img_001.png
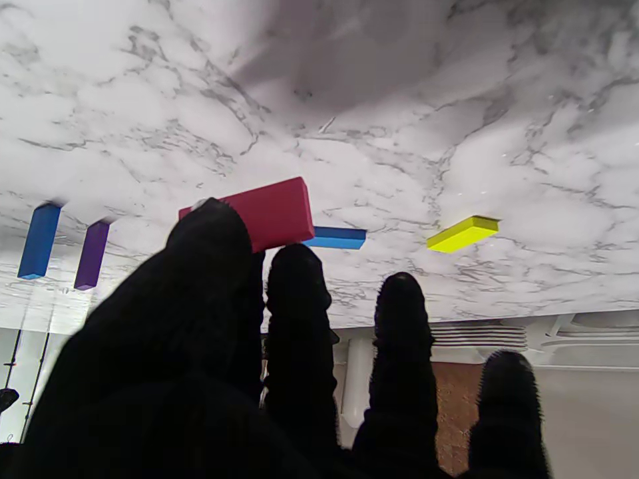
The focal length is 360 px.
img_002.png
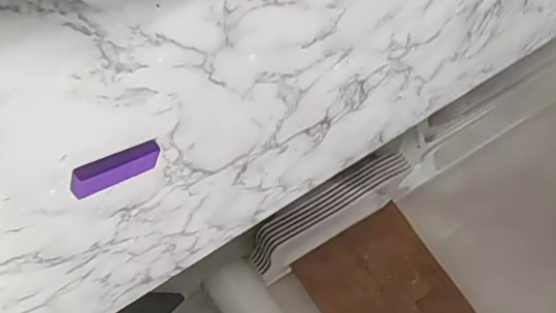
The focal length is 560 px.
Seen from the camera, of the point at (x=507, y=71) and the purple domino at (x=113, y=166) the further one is the point at (x=507, y=71).
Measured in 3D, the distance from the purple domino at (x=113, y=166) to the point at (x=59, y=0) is 12 cm.
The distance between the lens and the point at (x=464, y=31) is 49 cm.
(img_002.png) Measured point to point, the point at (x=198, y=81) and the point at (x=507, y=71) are 67 cm apart.
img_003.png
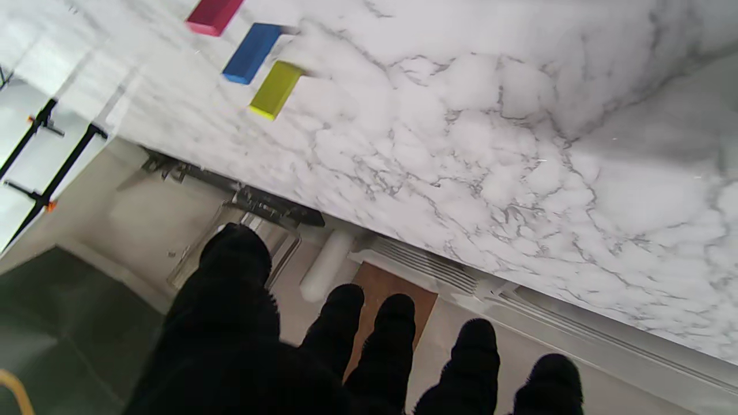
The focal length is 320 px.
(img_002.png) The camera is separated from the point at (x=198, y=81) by 28 cm.
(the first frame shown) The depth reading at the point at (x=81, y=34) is 11 cm.
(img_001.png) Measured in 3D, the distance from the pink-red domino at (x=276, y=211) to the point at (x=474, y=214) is 15 cm.
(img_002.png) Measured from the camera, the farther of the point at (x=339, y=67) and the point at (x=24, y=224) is the point at (x=339, y=67).
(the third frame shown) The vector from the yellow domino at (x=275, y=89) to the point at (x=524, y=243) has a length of 31 cm.
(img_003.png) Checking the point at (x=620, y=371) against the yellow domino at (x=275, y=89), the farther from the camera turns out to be the point at (x=620, y=371).
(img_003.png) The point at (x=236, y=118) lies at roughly 38 cm from the camera.
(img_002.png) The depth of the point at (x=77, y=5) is 19 cm.
